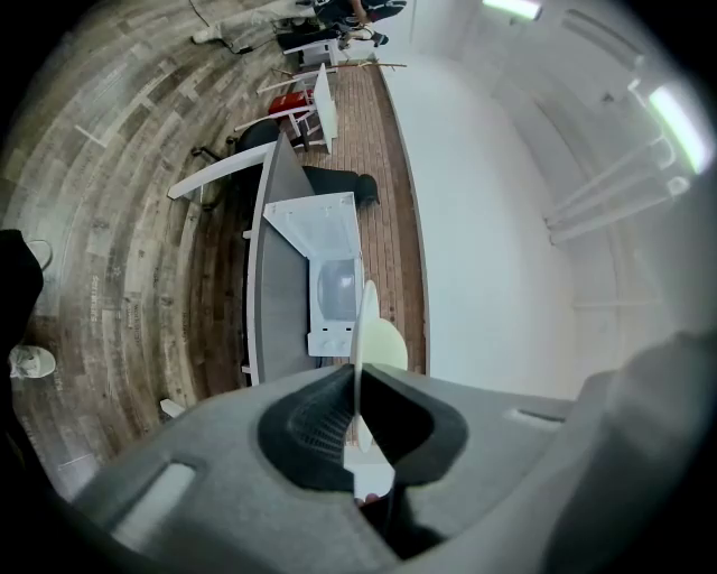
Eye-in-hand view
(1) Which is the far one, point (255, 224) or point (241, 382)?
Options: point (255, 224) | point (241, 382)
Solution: point (241, 382)
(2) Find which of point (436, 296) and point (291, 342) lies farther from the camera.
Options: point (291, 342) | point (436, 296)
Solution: point (436, 296)
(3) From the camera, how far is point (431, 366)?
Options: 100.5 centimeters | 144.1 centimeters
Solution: 100.5 centimeters
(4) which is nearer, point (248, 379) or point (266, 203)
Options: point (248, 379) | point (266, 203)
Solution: point (266, 203)
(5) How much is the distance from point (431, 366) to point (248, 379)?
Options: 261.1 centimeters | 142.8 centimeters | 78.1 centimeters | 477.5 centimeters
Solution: 142.8 centimeters
